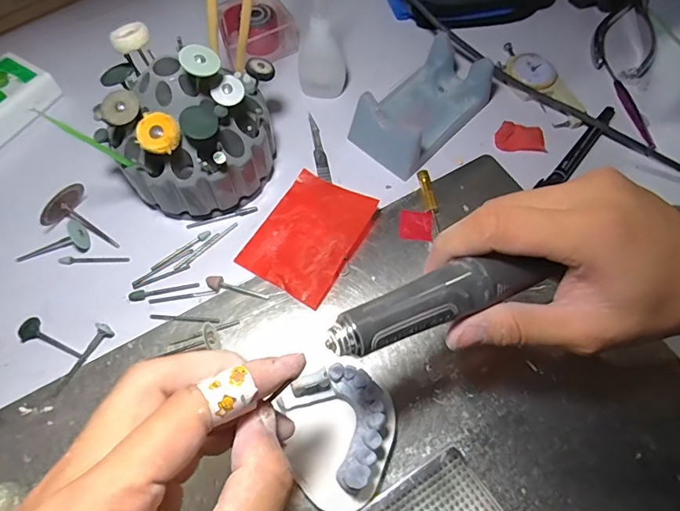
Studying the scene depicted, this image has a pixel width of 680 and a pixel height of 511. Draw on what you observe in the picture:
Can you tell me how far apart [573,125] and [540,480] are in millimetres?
264

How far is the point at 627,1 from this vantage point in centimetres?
43.5

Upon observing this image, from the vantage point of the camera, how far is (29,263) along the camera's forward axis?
29.7 centimetres

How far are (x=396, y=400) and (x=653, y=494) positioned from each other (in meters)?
0.148

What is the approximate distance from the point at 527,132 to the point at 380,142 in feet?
0.401

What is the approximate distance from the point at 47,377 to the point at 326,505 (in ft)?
0.590

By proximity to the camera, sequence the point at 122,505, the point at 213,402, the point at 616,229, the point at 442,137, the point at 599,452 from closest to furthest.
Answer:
1. the point at 122,505
2. the point at 213,402
3. the point at 616,229
4. the point at 599,452
5. the point at 442,137

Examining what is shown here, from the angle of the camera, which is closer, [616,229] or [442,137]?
[616,229]

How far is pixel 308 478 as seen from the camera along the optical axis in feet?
0.774

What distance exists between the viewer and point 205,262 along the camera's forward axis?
301 millimetres

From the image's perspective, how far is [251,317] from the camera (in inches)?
11.18

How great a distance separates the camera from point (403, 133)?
12.39 inches

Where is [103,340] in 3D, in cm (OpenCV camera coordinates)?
(-14.6, 5.3, 27.7)

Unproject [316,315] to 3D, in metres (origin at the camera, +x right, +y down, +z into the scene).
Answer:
(-0.015, 0.038, 0.285)

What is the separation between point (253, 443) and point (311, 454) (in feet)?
0.291

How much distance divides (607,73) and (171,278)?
396 mm

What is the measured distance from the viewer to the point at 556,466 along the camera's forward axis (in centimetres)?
25.1

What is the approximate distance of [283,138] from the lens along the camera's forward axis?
1.142ft

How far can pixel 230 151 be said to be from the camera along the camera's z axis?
279mm

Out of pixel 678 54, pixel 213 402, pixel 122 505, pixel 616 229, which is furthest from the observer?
pixel 678 54

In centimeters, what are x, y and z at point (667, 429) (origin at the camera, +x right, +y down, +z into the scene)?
(19.4, 10.3, 26.5)

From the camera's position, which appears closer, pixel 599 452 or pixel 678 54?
pixel 599 452

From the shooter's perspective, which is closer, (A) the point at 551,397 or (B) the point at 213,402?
(B) the point at 213,402
